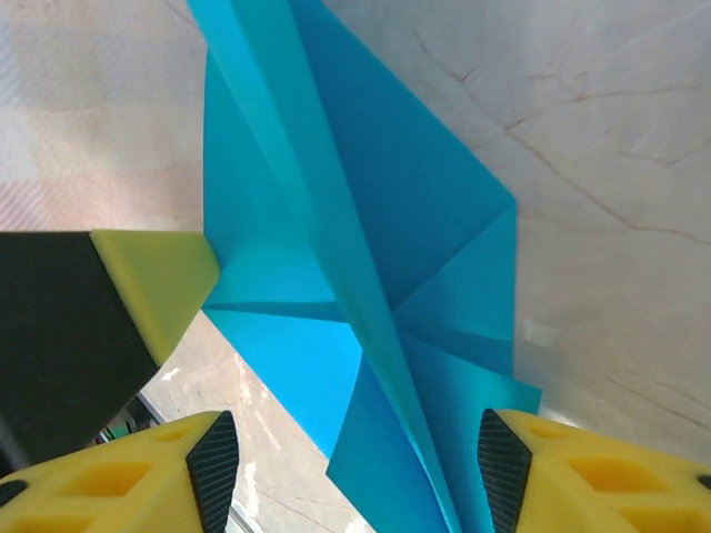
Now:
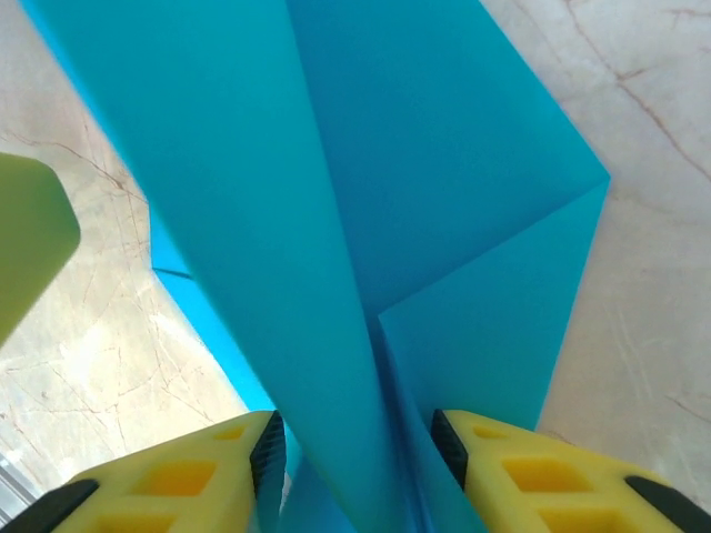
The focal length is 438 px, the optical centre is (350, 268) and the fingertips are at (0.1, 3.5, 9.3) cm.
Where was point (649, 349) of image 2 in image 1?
[577, 334]
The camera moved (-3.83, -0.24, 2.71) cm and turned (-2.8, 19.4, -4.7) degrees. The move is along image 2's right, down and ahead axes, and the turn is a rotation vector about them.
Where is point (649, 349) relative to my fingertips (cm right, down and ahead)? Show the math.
In image 1: (577, 334)
Lens distortion: small
With the camera's turn undone = (577, 334) rotated by (2.8, -19.4, 4.7) degrees = (406, 317)
Shift in x = 406 - 649 = -243 px
Pixels from centre = 406 - 350 = 56 px
Depth = (focal length · move right - pixels from centre · move ahead) / shift = (438 · (-3.83) - 56 · 2.71) / (-243) = (-1677.54 - 151.76) / (-243) = -1829.3 / (-243) = 7.5 cm
Right of the camera = (x - centre x) · depth / focal length = (649 - 350) · 7.5 / 438 = 5.1 cm
Down from the camera = (y - centre y) · depth / focal length = (349 - 268) · 7.5 / 438 = 1.4 cm
Offset = (right, down, depth) - fingertips = (5.1, 1.4, 7.5) - (0.1, 3.5, 9.3) = (5.0, -2.1, -1.8) cm
Between the fingers? no
